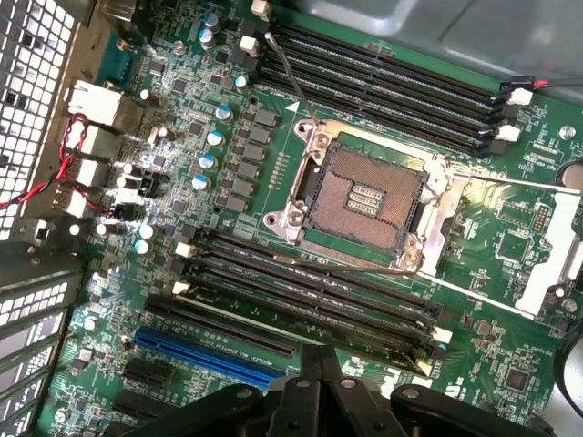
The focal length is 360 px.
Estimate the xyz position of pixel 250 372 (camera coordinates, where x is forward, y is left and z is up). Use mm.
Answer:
(203, 23, -85)

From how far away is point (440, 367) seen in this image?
21.2 cm

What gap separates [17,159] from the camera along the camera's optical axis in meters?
0.162

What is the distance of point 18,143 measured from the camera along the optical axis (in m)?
0.159

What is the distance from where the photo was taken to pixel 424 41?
0.197 m

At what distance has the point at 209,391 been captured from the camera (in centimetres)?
21.3

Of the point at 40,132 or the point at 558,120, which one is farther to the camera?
the point at 558,120

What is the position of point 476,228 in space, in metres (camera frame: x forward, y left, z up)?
(0.209, -0.109, -0.003)

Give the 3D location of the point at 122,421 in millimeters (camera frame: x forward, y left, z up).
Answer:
(214, 101, -120)

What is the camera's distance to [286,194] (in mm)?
209

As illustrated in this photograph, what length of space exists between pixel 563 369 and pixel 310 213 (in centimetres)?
15.0

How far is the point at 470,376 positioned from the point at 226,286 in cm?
15.4

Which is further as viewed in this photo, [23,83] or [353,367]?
[353,367]

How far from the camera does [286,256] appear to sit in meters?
0.208

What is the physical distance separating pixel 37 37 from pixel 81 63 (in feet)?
0.093

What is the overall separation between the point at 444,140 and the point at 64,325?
9.70 inches

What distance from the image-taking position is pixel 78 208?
19.5 cm

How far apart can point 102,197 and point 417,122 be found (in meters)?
0.189

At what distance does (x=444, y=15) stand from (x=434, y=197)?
0.303 ft

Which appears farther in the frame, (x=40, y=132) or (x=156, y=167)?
(x=156, y=167)

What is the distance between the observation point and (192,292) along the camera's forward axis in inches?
7.62
